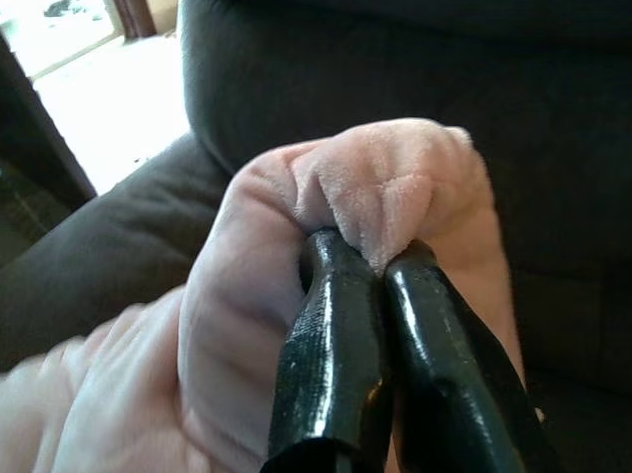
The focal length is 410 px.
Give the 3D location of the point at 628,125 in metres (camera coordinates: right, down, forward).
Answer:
(0.244, -0.087, 0.312)

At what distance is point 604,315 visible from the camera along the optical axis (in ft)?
1.27

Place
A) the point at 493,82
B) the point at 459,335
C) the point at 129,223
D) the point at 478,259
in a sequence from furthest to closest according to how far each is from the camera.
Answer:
1. the point at 129,223
2. the point at 493,82
3. the point at 478,259
4. the point at 459,335

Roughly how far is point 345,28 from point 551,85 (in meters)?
0.18

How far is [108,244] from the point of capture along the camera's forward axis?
422 millimetres

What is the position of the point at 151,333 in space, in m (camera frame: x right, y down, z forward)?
(-0.052, 0.030, 0.127)

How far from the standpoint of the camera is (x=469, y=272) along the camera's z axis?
0.11 meters

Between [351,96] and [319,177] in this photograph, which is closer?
[319,177]

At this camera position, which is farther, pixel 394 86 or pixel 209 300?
pixel 394 86

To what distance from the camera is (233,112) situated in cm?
44.2

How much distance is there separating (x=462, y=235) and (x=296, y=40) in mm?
347

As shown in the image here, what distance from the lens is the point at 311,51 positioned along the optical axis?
387 mm

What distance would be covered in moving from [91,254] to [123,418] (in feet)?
1.14

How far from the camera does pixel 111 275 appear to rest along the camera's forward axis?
0.40 m

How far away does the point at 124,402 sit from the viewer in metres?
0.12

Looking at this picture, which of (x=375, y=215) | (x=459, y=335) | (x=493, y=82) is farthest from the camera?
(x=493, y=82)

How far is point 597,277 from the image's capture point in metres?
0.37

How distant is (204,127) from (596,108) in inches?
15.62

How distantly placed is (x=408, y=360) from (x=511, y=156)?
13.30 inches

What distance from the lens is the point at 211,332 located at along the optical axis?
0.10 metres

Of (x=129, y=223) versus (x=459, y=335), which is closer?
(x=459, y=335)

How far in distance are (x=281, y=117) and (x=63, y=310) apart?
27.7cm

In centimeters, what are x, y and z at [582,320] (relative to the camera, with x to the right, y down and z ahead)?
(26.1, 8.2, 39.4)
